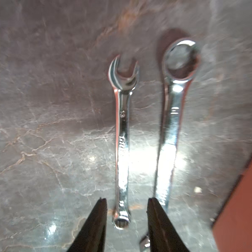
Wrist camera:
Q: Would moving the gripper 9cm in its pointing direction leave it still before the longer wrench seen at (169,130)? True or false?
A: false
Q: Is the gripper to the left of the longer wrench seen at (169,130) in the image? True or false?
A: true
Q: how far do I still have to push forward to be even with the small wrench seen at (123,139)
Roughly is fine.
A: 5cm
